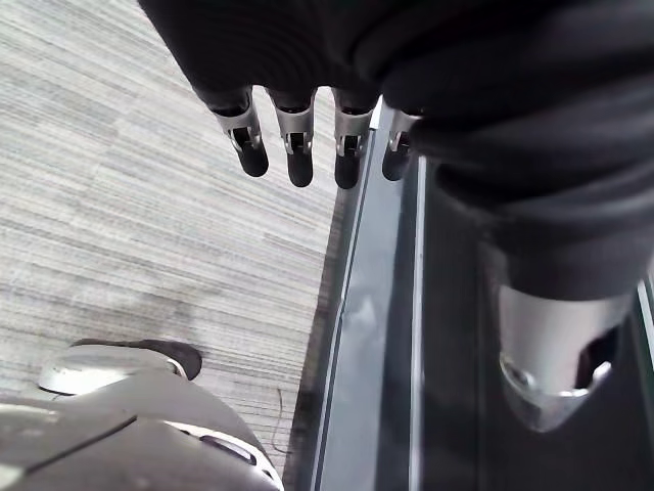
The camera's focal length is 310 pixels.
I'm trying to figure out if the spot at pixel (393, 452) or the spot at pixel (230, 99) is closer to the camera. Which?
the spot at pixel (230, 99)

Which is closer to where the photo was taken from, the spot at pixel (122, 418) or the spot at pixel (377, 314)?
the spot at pixel (122, 418)

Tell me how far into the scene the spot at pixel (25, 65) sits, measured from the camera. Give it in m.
0.519 meters

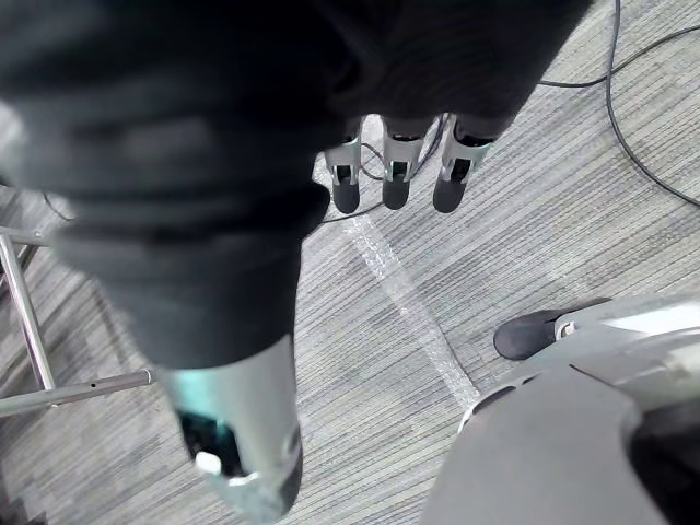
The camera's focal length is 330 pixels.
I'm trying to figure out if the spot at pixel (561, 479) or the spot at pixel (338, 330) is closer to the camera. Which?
the spot at pixel (561, 479)

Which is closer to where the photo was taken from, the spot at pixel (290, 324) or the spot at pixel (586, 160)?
the spot at pixel (290, 324)

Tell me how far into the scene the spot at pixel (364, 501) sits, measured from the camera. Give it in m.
0.664 meters

